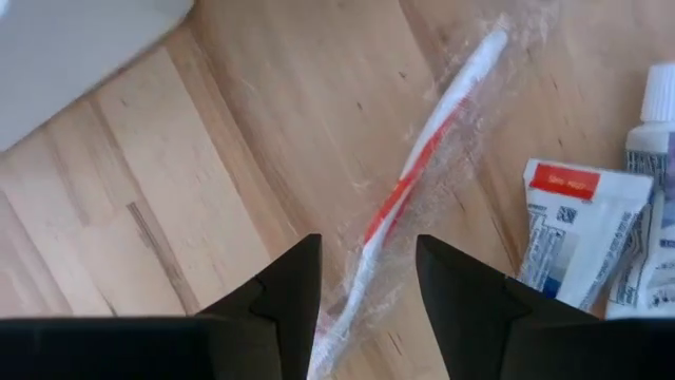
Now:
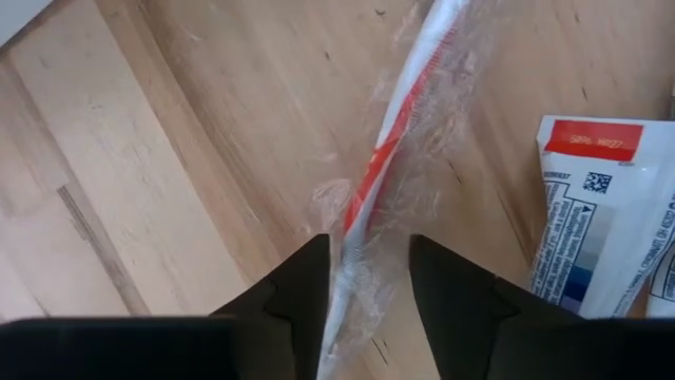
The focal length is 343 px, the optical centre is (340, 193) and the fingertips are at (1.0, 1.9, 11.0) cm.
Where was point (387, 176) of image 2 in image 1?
[405, 202]
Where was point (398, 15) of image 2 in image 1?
[421, 80]
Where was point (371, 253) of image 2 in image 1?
[386, 262]
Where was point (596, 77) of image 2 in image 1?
[569, 133]
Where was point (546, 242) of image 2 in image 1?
[528, 258]
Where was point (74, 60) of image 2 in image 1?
[149, 101]
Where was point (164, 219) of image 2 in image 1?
[218, 232]
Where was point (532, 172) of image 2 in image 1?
[519, 203]
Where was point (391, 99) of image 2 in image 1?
[415, 144]
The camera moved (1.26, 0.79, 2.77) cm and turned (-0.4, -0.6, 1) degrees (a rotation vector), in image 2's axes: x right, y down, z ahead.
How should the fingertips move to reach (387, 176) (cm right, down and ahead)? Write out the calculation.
Match in image 1: (405, 202)
Lens distortion: small
With the camera's turn undone = (405, 202) rotated by (0.4, 0.6, -1) degrees = (409, 198)
Shift in x = 409 − 387 = 22 px
Pixels from centre = 409 − 340 = 69 px
Depth = (focal length × move right − pixels from centre × move ahead) ÷ shift = (343 × 1.26 − 69 × 2.77) ÷ 22 = (432.18 − 191.13) ÷ 22 = 241.05 ÷ 22 = 11.0 cm
Right of the camera = (x − centre x) × depth ÷ focal length = (387 − 340) × 11.0 ÷ 343 = 1.5 cm
Down from the camera = (y − centre y) × depth ÷ focal length = (176 − 193) × 11.0 ÷ 343 = -0.5 cm
From the fingertips = (right, down, depth) − fingertips = (1.5, -0.5, 11.0) − (1.0, 1.9, 11.0) = (0.5, -2.4, 0.0) cm
Is that point where the fingertips would close? no
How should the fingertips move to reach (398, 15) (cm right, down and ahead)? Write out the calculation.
Match in image 1: (421, 80)
Lens distortion: small
With the camera's turn undone = (421, 80) rotated by (0.4, 0.6, -1) degrees = (423, 76)
Shift in y = 76 − 15 = 61 px
Pixels from centre = 76 − 193 = -117 px
Depth = (focal length × move down − pixels from centre × move ahead) ÷ shift = (343 × 0.79 − (-117) × 2.77) ÷ 61 = (270.97 − (-324.09)) ÷ 61 = 595.06 ÷ 61 = 9.8 cm
Right of the camera = (x − centre x) × depth ÷ focal length = (398 − 340) × 9.8 ÷ 343 = 1.7 cm
Down from the camera = (y − centre y) × depth ÷ focal length = (15 − 193) × 9.8 ÷ 343 = -5.1 cm
From the fingertips = (right, down, depth) − fingertips = (1.7, -5.1, 9.8) − (1.0, 1.9, 11.0) = (0.7, -7.0, -1.2) cm
Is that point where the fingertips would close? no
